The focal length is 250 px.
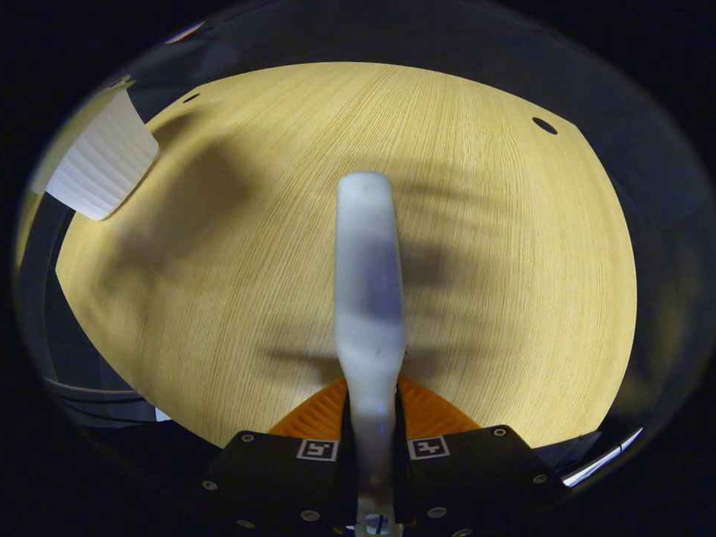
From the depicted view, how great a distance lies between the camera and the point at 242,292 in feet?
0.58

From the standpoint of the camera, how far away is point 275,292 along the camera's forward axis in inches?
6.96

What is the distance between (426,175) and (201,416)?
337mm

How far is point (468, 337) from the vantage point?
0.16 meters

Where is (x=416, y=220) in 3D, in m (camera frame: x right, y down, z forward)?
(0.047, -0.045, 0.187)

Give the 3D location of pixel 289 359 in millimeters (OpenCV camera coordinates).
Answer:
(-52, 78, 163)

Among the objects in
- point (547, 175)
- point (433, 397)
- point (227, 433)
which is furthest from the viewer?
point (547, 175)

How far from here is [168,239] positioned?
0.19 metres

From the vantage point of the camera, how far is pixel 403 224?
18.6cm

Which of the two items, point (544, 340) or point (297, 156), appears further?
point (297, 156)

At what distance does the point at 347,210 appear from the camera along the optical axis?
0.12 meters

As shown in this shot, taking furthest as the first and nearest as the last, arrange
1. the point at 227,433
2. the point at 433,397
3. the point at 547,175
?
the point at 547,175
the point at 227,433
the point at 433,397

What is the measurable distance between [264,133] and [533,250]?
0.32 m

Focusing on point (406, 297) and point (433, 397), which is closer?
point (433, 397)

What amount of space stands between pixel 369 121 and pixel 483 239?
18.9 cm

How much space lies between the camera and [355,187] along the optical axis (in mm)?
126

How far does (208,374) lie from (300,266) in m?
0.14

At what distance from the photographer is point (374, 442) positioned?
8.0 cm

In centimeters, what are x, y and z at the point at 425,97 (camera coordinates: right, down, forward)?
(9.0, -26.8, 23.7)

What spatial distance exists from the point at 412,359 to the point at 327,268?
0.326ft

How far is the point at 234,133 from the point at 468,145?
281mm

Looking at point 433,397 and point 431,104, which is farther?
point 431,104

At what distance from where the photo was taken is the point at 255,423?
14.7 cm
